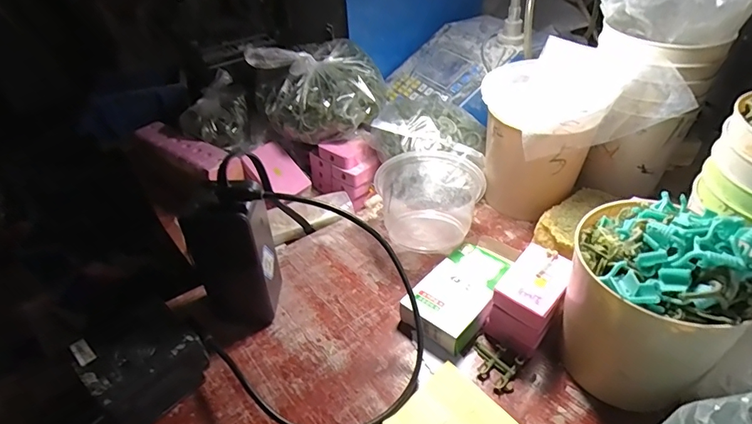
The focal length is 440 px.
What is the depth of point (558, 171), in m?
0.436
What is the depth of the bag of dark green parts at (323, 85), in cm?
55.1
